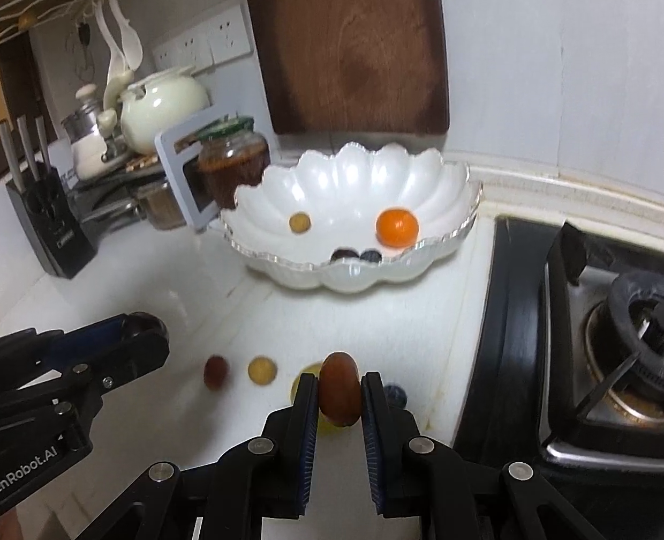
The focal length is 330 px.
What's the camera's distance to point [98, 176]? 485 mm
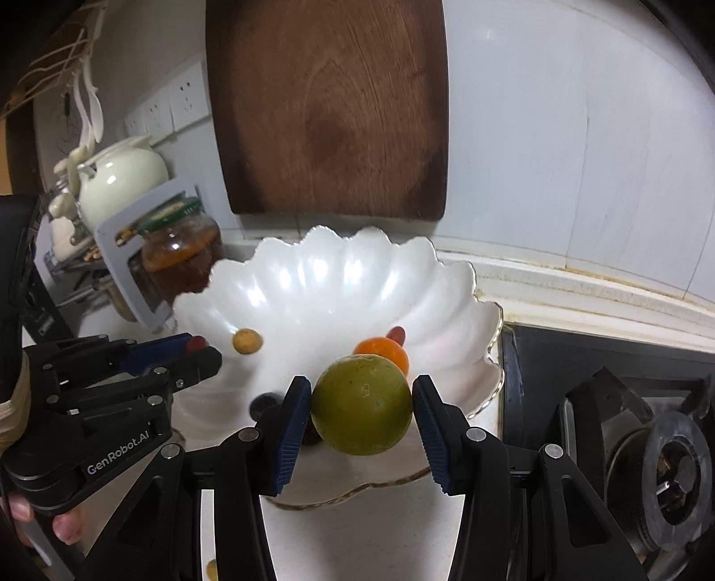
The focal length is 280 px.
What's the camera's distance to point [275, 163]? 262 mm
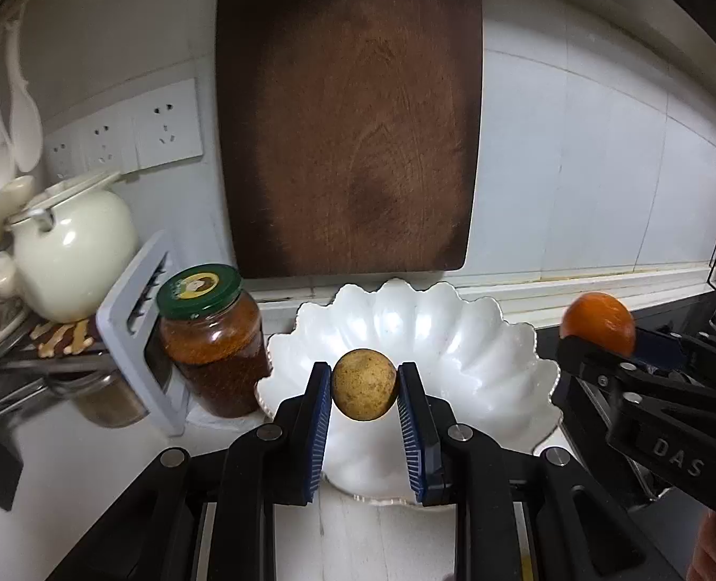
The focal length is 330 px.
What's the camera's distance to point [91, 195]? 220 mm
